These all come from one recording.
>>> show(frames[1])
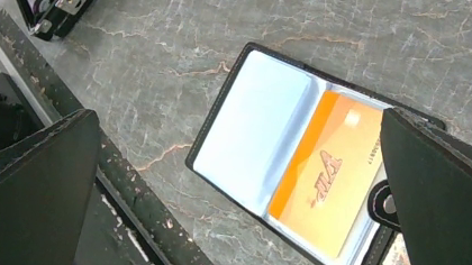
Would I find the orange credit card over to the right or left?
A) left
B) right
B
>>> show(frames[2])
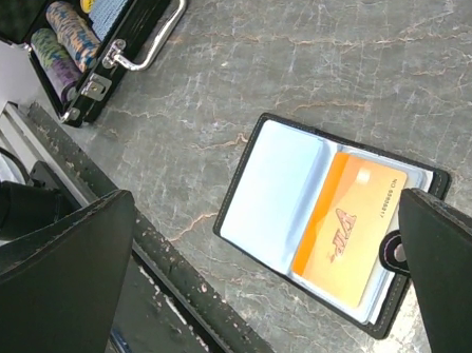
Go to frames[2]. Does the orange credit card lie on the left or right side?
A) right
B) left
A
